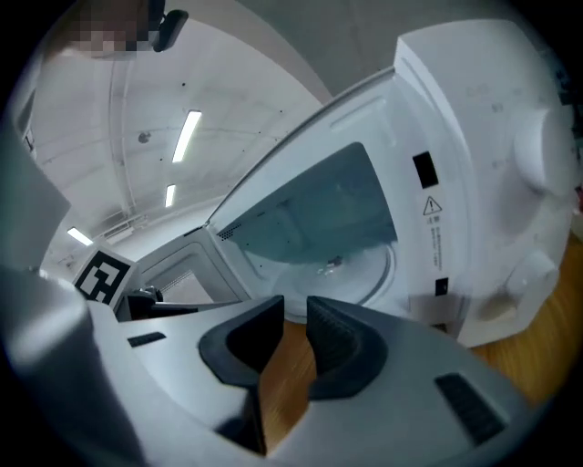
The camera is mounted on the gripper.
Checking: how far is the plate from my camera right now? Its depth is about 21 centimeters.
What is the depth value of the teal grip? The camera can't see the teal grip from here.
